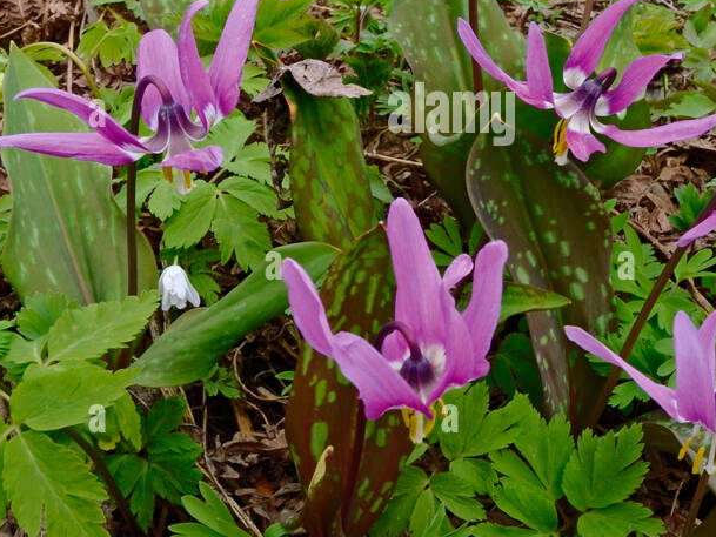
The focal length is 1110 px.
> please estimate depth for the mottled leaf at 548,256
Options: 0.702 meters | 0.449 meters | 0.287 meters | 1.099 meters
0.287 meters
